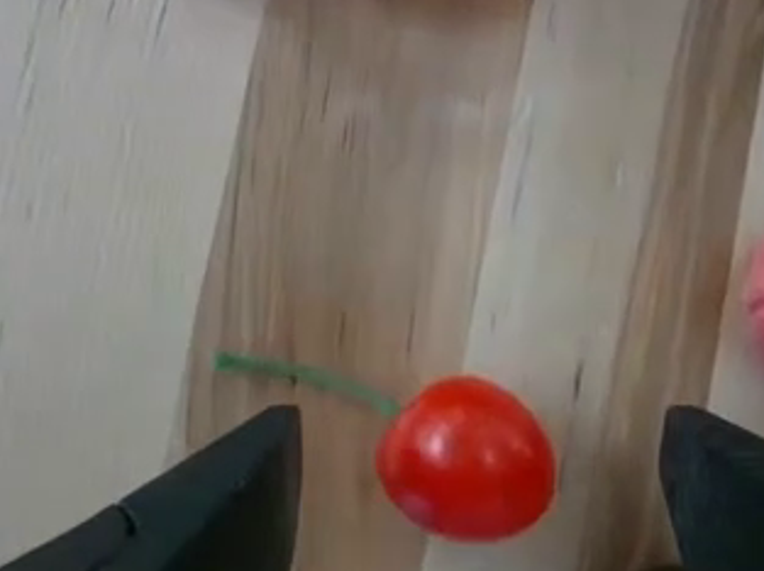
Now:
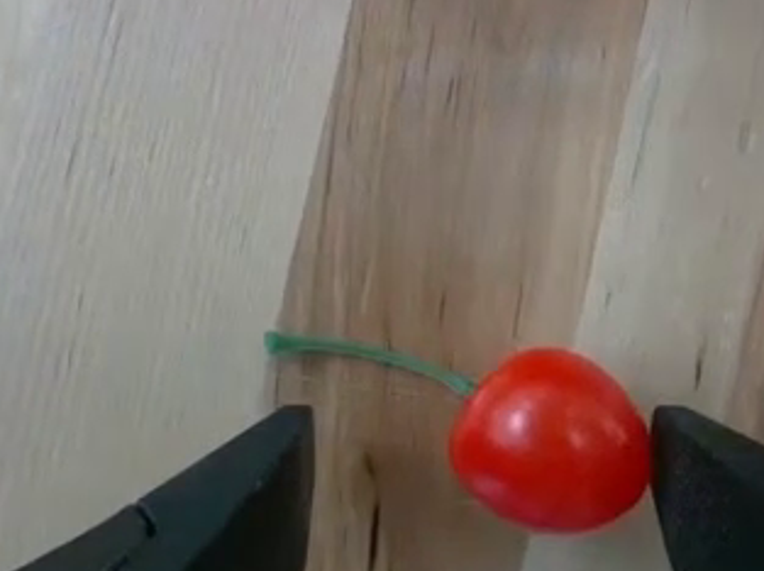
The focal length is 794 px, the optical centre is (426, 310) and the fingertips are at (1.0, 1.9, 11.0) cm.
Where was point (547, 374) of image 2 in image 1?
[463, 399]
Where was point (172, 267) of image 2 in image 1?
[88, 298]
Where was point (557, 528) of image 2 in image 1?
[476, 537]
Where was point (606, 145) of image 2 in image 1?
[488, 183]
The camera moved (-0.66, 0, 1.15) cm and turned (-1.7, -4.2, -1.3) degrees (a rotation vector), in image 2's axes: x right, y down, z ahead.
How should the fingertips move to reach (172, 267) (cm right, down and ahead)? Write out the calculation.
Same point in image 1: (88, 298)
Lens distortion: small, but the shift is too small to rely on once the turn is undone
Depth by eye ≈ 11.4 cm
Right of the camera = (x - centre x) × depth / focal length = (172 - 426) × 11.4 / 794 = -3.6 cm
Down from the camera = (y - centre y) × depth / focal length = (267 - 310) × 11.4 / 794 = -0.6 cm
Offset = (right, down, depth) - fingertips = (-3.6, -0.6, 11.4) - (1.0, 1.9, 11.0) = (-4.6, -2.5, 0.4) cm
If I closed now, would that point be between the fingertips? no
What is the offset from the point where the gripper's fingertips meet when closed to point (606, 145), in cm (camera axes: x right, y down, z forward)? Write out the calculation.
Same point in image 1: (488, 183)
Lens distortion: small
Without the rotation = (488, 183) rotated by (1.7, 4.2, 1.3) degrees = (551, 160)
Parallax in x = 551 - 606 = -55 px
Pixels from centre = 551 - 426 = 125 px
Depth = (focal length × move right - pixels from centre × move ahead) / parallax = (794 × (-0.66) - 125 × 1.15) / (-55) = (-524.04 - 143.75) / (-55) = -667.79 / (-55) = 12.1 cm
Right of the camera = (x - centre x) × depth / focal length = (606 - 426) × 12.1 / 794 = 2.7 cm
Down from the camera = (y - centre y) × depth / focal length = (145 - 310) × 12.1 / 794 = -2.5 cm
Offset = (right, down, depth) - fingertips = (2.7, -2.5, 12.1) - (1.0, 1.9, 11.0) = (1.7, -4.4, 1.1) cm
If I closed now, would that point be between the fingertips? no
